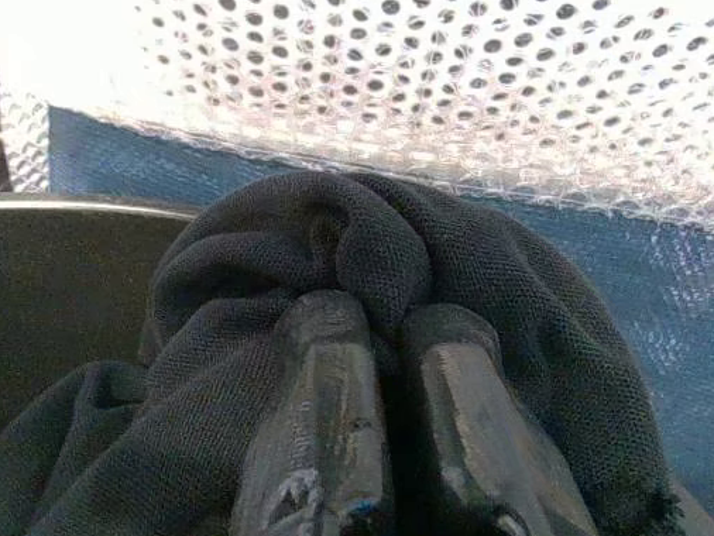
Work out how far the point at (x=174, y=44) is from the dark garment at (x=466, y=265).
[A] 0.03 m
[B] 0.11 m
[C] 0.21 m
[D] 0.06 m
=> B
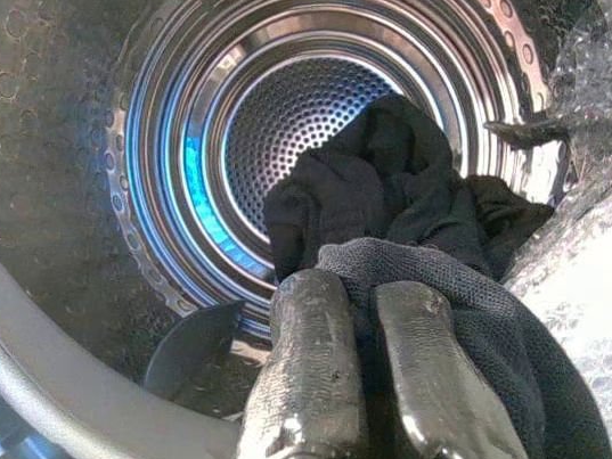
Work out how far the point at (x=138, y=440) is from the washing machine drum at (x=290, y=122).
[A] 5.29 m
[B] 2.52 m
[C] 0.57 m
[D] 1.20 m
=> C
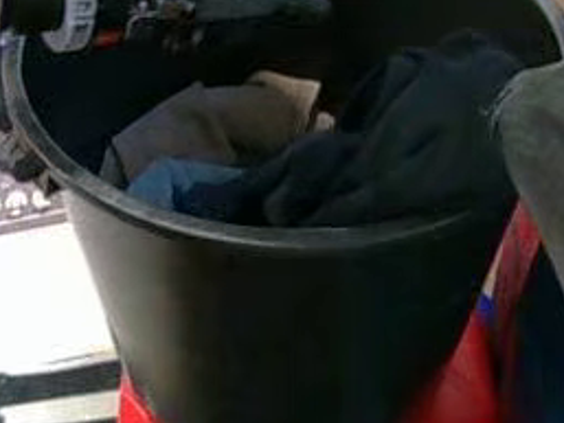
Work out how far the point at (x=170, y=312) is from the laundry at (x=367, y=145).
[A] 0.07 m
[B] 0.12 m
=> B
